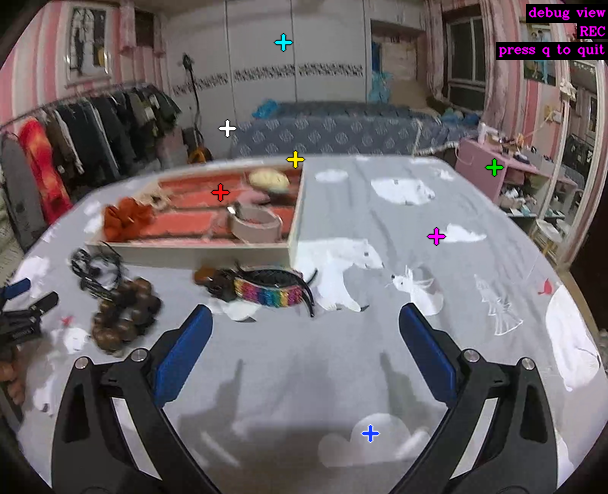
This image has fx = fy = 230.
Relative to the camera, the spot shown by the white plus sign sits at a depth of 121.3 in.
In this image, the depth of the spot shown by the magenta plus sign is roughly 10.2 in.
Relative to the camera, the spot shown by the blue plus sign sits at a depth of 4.2 in.
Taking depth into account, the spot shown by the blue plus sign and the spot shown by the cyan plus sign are 143.8 in apart.
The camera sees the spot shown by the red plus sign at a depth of 15.7 in.
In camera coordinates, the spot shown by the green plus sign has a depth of 42.5 in.
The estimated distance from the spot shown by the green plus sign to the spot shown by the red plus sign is 62.2 in.
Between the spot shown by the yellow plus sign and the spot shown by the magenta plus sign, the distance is 14.6 in.
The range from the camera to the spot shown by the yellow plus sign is 20.5 in.
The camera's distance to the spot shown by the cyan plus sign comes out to 92.6 in.
